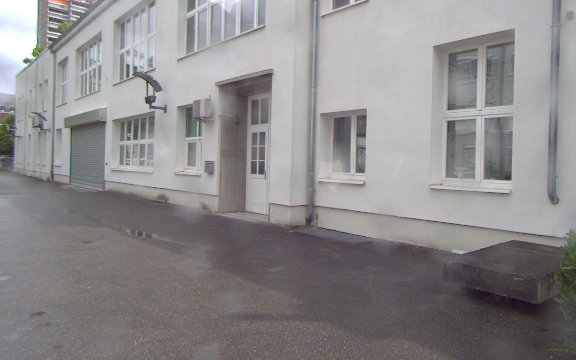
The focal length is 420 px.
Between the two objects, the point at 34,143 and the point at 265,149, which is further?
the point at 34,143

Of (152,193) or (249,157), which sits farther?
(152,193)

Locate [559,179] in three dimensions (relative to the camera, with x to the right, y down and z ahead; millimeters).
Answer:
(3787, -4, 5992)

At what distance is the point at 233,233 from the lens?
12061 millimetres

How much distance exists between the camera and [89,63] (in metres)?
21.9

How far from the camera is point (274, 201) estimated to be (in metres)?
9.95

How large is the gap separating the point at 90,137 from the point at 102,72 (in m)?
3.47

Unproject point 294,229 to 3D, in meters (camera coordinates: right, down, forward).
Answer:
(0.14, 1.07, 9.60)

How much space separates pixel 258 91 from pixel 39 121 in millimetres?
22248

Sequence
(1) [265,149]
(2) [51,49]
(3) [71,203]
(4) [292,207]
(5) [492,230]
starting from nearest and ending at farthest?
1. (5) [492,230]
2. (4) [292,207]
3. (1) [265,149]
4. (3) [71,203]
5. (2) [51,49]

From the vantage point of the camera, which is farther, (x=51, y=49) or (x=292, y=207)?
(x=51, y=49)

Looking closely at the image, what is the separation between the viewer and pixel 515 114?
21.1ft

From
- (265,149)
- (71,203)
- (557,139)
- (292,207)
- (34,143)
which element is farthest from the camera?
(34,143)

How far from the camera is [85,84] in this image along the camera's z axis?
22579 mm

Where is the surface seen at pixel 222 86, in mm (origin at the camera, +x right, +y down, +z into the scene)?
(-1835, -2495, 11689)

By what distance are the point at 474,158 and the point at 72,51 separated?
23461mm

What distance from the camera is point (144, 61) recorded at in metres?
16.4

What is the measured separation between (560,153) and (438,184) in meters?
1.89

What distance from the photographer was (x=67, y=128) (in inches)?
969

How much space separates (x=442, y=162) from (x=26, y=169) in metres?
35.8

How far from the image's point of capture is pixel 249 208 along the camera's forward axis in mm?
12121

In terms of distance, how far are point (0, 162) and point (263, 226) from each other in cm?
4325

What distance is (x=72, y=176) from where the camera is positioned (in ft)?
77.9
